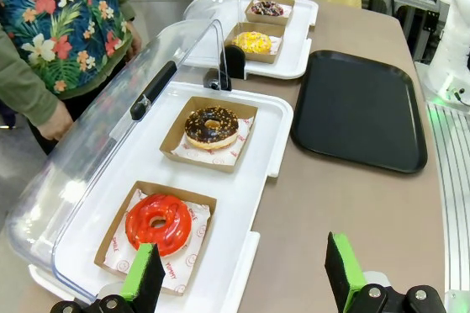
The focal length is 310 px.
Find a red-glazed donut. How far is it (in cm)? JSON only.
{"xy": [155, 208], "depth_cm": 40.7}
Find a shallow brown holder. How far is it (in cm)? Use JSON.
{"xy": [243, 111], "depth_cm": 55.4}
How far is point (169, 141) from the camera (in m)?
0.50
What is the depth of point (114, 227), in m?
0.41
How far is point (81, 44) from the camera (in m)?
0.62
